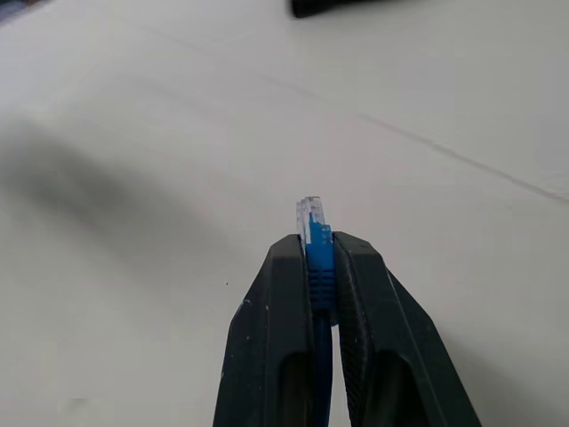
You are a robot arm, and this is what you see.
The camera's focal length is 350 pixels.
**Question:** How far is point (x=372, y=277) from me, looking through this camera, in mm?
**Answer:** 70mm from the camera.

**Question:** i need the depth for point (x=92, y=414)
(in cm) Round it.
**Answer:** The depth is 15cm.

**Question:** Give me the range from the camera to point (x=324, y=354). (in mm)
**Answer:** The depth is 78mm.

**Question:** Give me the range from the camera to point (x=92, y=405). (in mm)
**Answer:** Around 150mm.

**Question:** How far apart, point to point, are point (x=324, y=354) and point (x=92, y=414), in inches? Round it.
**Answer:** About 5in apart.

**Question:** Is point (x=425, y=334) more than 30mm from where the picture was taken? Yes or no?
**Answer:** Yes.

